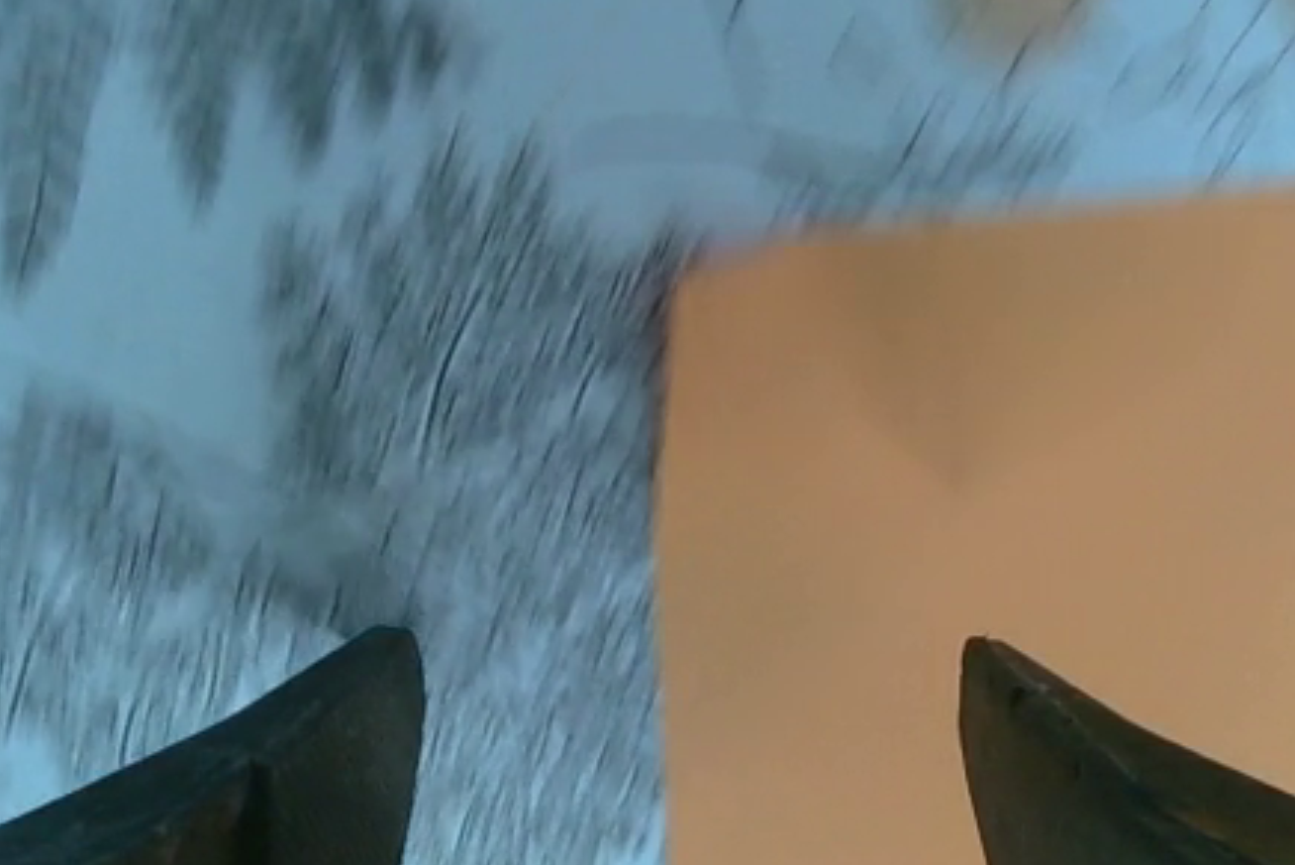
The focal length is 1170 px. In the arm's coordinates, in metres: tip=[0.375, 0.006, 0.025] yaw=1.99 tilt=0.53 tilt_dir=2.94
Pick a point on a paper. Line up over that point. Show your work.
Paper: at (1278, 465)
Going straight down, the gripper lands at: (651, 599)
Error right in the picture ≈ 0.104 m
Error up in the picture ≈ 0.006 m
Picture right, in the arm's axes = (cos(yaw), sin(yaw)) = (cos(1.99), sin(1.99)) = (-0.407, 0.913)
Picture up, in the arm's axes = (-sin(yaw), cos(yaw)) = (-0.913, -0.407)
Move = error right × picture right + error up × picture up = 0.104 × (-0.407, 0.913) + 0.006 × (-0.913, -0.407) = (-0.048, 0.093) m
New position = tip + move = (0.375, 0.006) + (-0.048, 0.093) = (0.327, 0.099) m
Length of the move = √((-0.048)² + 0.093²) = 0.105 m
Lined up before the move (within 0.02 m)? 0.105 ≥ 0.02, so no
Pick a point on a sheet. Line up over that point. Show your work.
Sheet: at (164, 108)
Going straight down, the gripper lands at: (651, 599)
Error right in the picture ≈ -0.051 m
Error up in the picture ≈ 0.068 m
Picture right, in the arm's axes = (cos(yaw), sin(yaw)) = (cos(1.99), sin(1.99)) = (-0.407, 0.913)
Picture up, in the arm's axes = (-sin(yaw), cos(yaw)) = (-0.913, -0.407)
Move = error right × picture right + error up × picture up = -0.051 × (-0.407, 0.913) + 0.068 × (-0.913, -0.407) = (-0.041, -0.074) m
New position = tip + move = (0.375, 0.006) + (-0.041, -0.074) = (0.334, -0.068) m
Length of the move = √((-0.041)² + (-0.074)²) = 0.085 m
Lined up before the move (within 0.02 m)? 0.085 ≥ 0.02, so no
